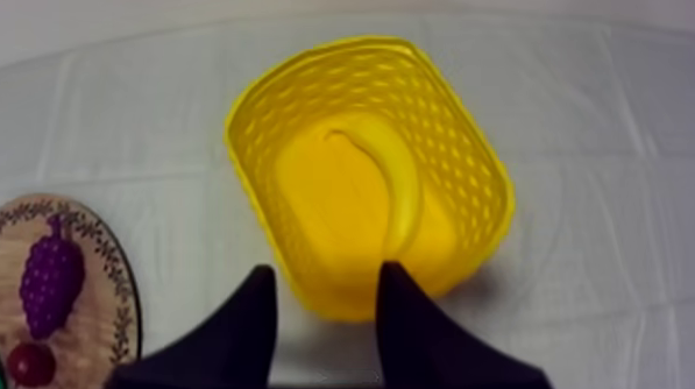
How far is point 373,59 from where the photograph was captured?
15.20 inches

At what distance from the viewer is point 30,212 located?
0.427m

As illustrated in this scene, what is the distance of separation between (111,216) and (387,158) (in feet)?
0.962

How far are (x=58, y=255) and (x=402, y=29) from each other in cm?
44.3

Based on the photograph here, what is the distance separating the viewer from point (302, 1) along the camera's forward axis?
1.628 feet

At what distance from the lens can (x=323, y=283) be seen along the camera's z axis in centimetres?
38.9

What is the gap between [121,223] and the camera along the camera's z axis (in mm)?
429

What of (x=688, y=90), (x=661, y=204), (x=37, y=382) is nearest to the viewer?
(x=37, y=382)

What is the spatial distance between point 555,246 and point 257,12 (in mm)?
422

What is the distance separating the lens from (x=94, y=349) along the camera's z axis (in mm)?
379

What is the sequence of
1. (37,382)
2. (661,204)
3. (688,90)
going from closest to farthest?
(37,382) < (661,204) < (688,90)

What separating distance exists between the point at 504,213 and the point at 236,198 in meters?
0.252

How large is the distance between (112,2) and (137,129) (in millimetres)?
174

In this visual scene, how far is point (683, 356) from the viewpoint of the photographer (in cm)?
35.2

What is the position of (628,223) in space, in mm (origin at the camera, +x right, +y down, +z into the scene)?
(293, 30, 407)

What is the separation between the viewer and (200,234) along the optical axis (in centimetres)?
42.1

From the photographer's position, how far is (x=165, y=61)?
0.496 m

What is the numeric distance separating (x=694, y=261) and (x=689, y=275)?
0.018 m

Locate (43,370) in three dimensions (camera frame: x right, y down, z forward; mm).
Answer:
(-307, 179, 357)

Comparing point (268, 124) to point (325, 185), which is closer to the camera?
point (268, 124)

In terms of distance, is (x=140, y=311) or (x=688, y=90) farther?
(x=688, y=90)

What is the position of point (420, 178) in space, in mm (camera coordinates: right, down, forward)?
(70, -15, 429)
